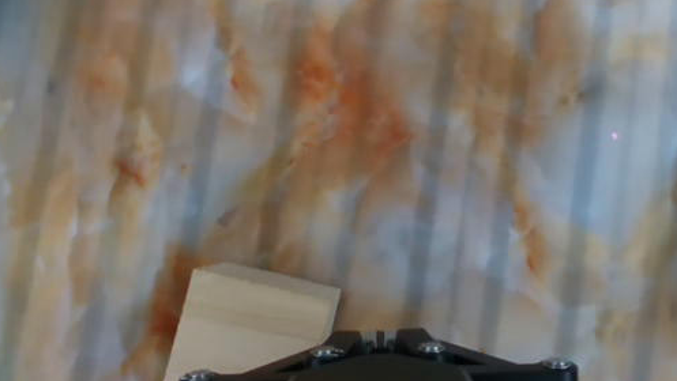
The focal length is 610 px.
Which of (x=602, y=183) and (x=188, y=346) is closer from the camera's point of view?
(x=188, y=346)

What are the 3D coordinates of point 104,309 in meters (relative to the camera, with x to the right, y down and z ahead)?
(-0.119, 0.061, 0.326)

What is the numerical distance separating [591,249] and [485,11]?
139mm

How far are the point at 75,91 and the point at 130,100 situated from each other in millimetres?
29

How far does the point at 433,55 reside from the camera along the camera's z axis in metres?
0.33

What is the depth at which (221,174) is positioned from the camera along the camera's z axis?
0.33 meters

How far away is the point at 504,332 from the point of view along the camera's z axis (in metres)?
0.31

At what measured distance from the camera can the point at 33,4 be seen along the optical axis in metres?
0.34

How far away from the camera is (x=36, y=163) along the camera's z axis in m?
0.33

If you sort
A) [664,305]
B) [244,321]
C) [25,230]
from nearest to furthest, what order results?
[244,321]
[664,305]
[25,230]

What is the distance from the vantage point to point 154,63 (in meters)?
0.33

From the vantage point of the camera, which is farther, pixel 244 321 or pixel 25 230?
pixel 25 230

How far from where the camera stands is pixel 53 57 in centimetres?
33.7

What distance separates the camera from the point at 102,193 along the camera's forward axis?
331mm

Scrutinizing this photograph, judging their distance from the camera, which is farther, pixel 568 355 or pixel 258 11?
pixel 258 11

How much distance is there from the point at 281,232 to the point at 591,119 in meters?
0.17

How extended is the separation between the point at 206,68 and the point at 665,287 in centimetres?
26.7

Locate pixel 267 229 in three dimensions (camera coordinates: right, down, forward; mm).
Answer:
(-37, 20, 324)

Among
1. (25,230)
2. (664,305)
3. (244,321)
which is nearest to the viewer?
(244,321)

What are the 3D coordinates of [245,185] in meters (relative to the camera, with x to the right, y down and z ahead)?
(-0.048, -0.003, 0.327)

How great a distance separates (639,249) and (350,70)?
0.18 m

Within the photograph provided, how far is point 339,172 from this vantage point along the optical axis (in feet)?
1.06

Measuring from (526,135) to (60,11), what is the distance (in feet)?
0.84
